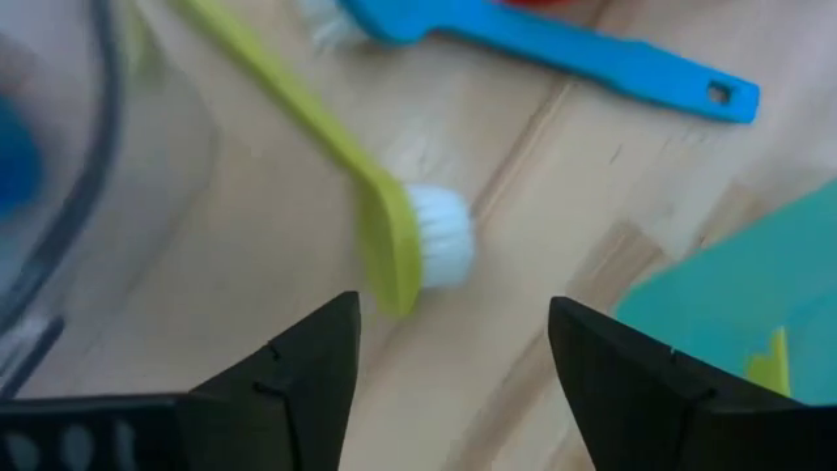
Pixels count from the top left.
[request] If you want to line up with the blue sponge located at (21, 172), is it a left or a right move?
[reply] left
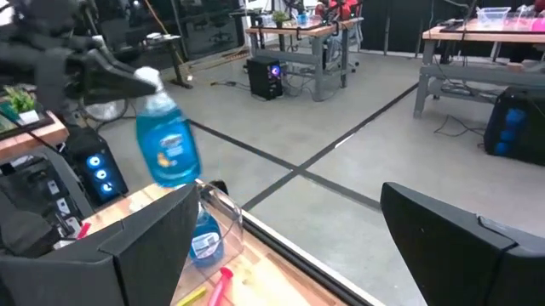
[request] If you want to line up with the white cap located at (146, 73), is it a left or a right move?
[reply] left
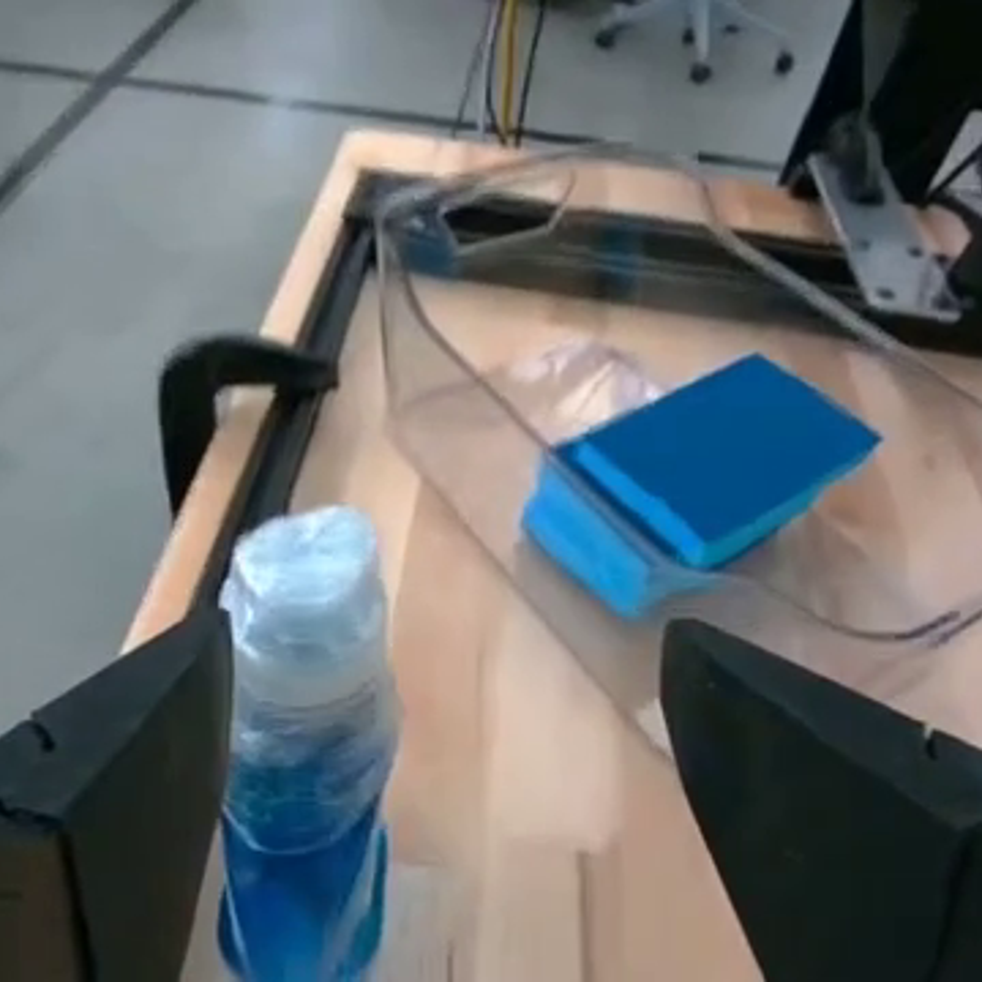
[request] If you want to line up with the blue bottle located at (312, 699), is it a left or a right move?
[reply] left
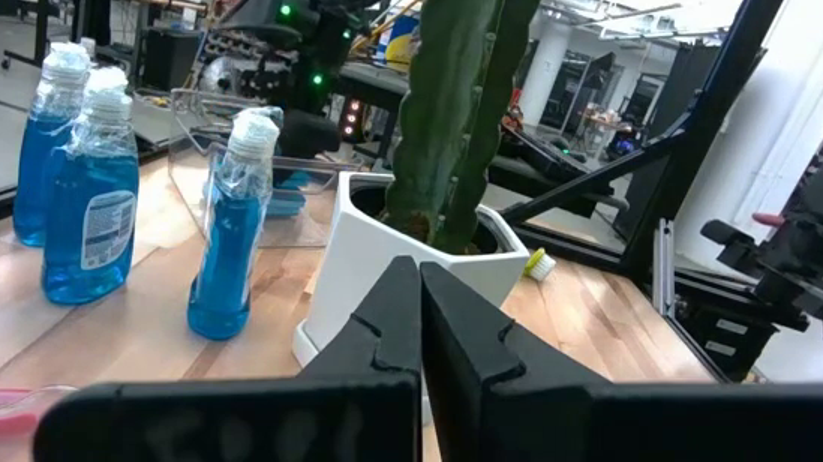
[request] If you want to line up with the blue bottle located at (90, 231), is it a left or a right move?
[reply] left
